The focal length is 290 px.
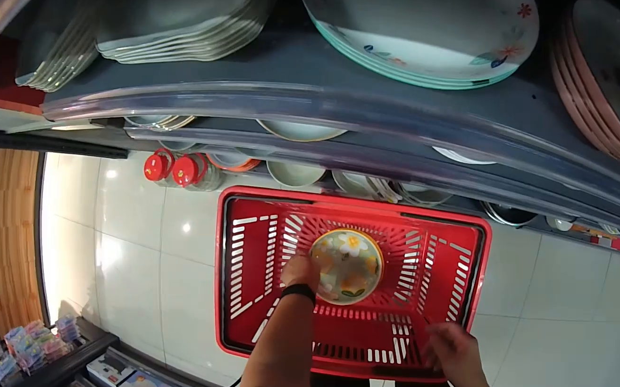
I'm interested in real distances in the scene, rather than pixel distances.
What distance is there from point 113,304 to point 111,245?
0.397 metres

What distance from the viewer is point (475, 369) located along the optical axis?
295mm

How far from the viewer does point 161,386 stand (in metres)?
1.184

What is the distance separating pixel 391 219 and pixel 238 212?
37.3 centimetres

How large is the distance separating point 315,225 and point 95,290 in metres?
1.852

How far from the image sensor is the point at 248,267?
0.583 m

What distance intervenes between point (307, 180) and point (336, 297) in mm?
450

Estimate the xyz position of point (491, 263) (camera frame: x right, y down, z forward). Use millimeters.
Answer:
(919, 339, 1233)

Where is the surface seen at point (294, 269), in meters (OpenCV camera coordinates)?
(-0.033, 0.150, 0.561)

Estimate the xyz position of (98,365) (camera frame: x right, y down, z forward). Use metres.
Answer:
(-1.330, 0.957, 1.162)

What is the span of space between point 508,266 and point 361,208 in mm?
1165

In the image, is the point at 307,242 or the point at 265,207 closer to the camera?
the point at 265,207

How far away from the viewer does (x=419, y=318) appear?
2.096ft

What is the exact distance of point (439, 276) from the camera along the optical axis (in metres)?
0.558

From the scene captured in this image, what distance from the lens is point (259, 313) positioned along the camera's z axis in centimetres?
62.8

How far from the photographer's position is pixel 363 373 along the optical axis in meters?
0.445

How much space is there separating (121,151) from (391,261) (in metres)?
1.617

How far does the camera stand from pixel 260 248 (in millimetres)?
643

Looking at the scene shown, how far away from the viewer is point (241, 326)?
54.5 centimetres
